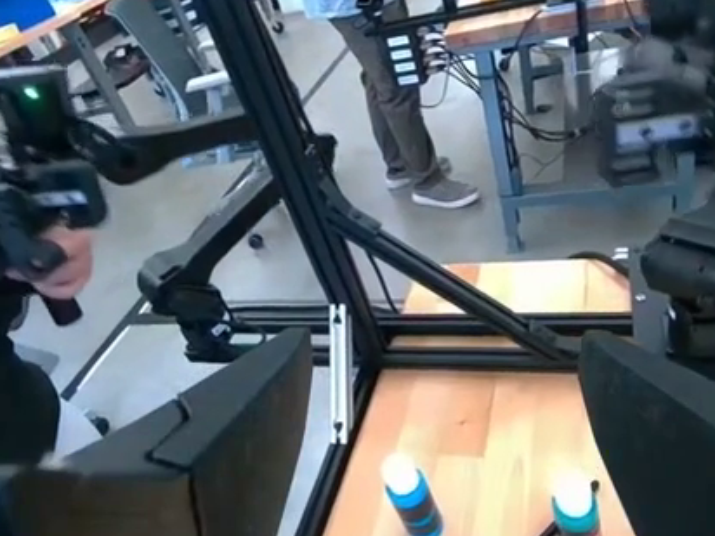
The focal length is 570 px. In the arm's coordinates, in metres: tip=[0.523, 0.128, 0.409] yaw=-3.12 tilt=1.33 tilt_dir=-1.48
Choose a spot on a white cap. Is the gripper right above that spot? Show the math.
White cap: at (398, 467)
Where the gripper would land: below the image
Offset right in the image ≈ -0.102 m
Offset up in the image ≈ 0.202 m
Image right, in the arm's axes = (cos(yaw), sin(yaw)) = (cos(-3.12), sin(-3.12)) = (-1.000, -0.022)
Image up, in the arm's axes = (-sin(yaw), cos(yaw)) = (0.022, -1.000)
Move = offset right × image right + offset up × image up = -0.102 × (-1.000, -0.022) + 0.202 × (0.022, -1.000) = (0.106, -0.200) m
Target = tip + move = (0.523, 0.128) + (0.106, -0.200) = (0.629, -0.072) m
Distance to move = √(0.106² + (-0.200)²) = 0.226 m
Lined up (within 0.02 m)? 0.226 ≥ 0.02, so no
